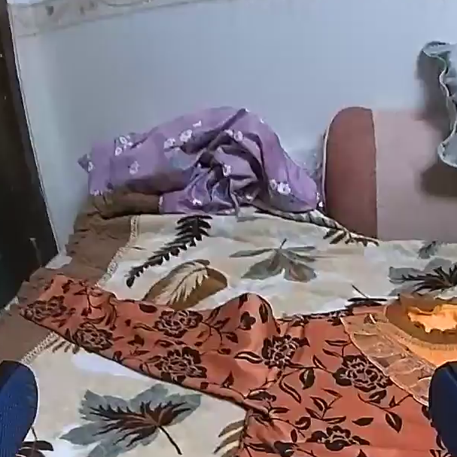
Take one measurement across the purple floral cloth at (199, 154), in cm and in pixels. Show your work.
Actual size ≈ 19.9 cm
Edges: (199, 111), (200, 212)
Size in pixels = √((200 - 199)² + (212 - 111)²) = 101 px
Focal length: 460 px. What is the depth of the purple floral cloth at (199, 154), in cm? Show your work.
Depth = focal length · actual size / size in pixels = 460 · 19.9 / 101 = 90.6 cm
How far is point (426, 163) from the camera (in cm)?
83.4
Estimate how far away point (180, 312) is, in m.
0.693
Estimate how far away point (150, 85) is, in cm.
118.0
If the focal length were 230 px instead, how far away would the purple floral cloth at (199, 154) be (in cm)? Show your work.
Depth = focal length · actual size / size in pixels = 230 · 19.9 / 101 = 45.3 cm
